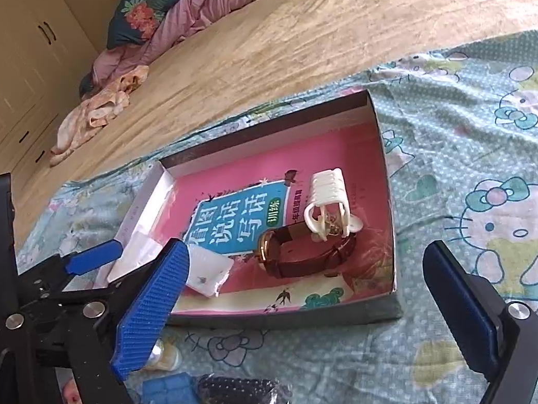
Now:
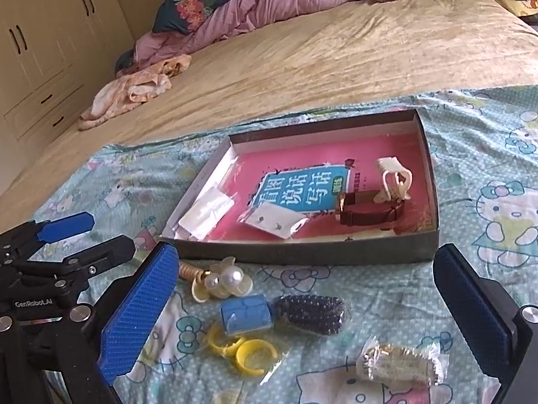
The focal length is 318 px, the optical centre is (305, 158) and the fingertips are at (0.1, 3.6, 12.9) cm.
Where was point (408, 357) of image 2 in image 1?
out of view
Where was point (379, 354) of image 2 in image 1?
out of view
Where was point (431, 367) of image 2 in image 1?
out of view
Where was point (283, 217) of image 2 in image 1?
[207, 265]
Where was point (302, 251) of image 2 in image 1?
[227, 314]
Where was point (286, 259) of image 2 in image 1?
[213, 322]
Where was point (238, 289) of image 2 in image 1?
[161, 365]
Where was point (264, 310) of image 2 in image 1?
[186, 394]
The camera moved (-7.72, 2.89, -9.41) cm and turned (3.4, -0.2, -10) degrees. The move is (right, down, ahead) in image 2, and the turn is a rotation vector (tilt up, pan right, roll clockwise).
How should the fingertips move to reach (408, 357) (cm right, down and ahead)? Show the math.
Same point in image 1: out of view, so can't triangulate
Depth by eye ≈ 19.4 cm
Right of the camera ≈ 7.7 cm
Down from the camera ≈ 14.7 cm
Offset = (right, down, depth) − fingertips = (7.7, 14.7, 19.4) − (0.1, 3.6, 12.9) = (7.6, 11.1, 6.5) cm
If I closed now, would that point be between the fingertips? no
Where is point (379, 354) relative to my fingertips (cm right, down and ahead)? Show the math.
Same point in image 1: out of view, so can't triangulate
Depth by eye ≈ 20.2 cm
Right of the camera ≈ 5.5 cm
Down from the camera ≈ 14.7 cm
Offset = (right, down, depth) − fingertips = (5.5, 14.7, 20.2) − (0.1, 3.6, 12.9) = (5.4, 11.1, 7.3) cm
If I closed now, would that point be between the fingertips? no
